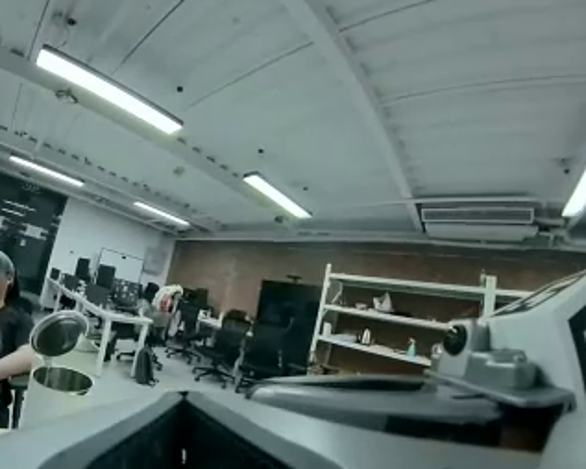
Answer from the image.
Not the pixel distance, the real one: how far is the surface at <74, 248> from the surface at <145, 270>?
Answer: 1.35 metres.
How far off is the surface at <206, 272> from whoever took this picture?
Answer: 5.42 metres.
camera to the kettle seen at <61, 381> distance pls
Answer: 0.40 metres.
